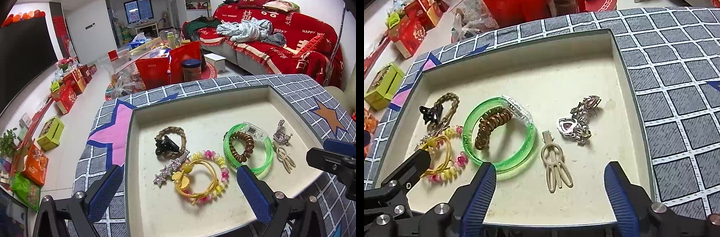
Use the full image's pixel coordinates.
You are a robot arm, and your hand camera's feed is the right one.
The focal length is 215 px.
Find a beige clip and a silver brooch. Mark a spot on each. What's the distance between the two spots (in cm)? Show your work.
Beige clip: pixel (557, 165), depth ≈ 18.3 cm
Silver brooch: pixel (580, 120), depth ≈ 20.0 cm
Gap across the image ≈ 4.5 cm
Depth gap = 20.0 − 18.3 = 1.7 cm
Straight-line distance = √(gap across the image² + depth gap²) = √(4.5² + 1.7²) = 4.8 cm
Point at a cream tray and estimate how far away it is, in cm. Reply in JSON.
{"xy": [541, 56], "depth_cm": 26.8}
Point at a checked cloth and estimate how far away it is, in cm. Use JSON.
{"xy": [711, 126], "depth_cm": 16.8}
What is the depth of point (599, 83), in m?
0.23
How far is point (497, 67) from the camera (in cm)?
28.4
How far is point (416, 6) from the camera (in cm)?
185.7
